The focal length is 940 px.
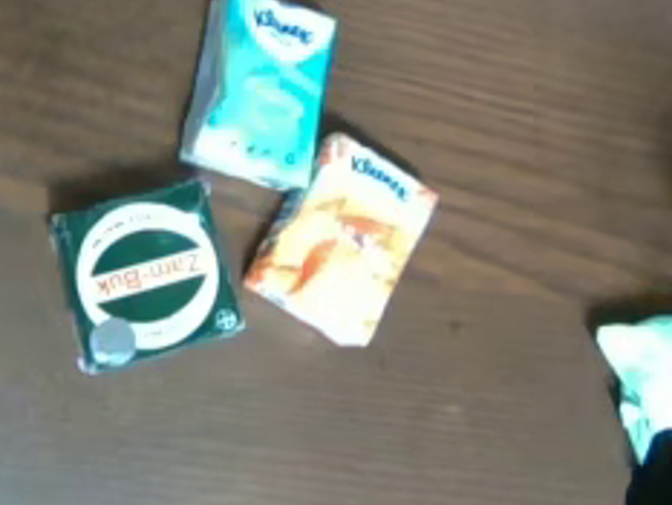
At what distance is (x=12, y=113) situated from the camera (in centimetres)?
36.6

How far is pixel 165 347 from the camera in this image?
1.178ft

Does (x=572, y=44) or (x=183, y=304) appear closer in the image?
(x=183, y=304)

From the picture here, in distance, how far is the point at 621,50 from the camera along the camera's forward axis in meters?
0.483

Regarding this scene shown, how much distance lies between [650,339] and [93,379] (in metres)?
0.243

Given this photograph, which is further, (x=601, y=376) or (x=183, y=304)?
(x=601, y=376)

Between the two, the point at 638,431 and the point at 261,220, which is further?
the point at 638,431

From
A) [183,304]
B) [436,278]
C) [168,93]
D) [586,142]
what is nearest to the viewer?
[183,304]

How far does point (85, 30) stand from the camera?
1.248 feet

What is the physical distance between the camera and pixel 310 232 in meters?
0.382

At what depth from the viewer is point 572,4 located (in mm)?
476

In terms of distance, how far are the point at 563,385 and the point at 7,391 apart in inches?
9.70

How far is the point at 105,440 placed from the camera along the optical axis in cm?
37.0

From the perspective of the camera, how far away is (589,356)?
458 millimetres

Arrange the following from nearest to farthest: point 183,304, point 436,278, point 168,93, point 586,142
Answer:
point 183,304 → point 168,93 → point 436,278 → point 586,142

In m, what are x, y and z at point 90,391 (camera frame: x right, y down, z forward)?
(-0.098, 0.055, 0.369)

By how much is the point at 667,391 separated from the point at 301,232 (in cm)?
17.8

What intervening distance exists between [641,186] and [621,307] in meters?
0.060

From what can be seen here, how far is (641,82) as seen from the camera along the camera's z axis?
0.486 m

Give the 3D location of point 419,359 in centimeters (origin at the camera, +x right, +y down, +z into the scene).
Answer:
(3.4, 4.5, 42.5)

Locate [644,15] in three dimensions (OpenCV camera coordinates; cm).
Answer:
(15.2, -12.0, 49.1)

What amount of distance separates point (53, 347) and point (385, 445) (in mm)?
147

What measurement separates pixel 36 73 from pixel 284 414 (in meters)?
0.175
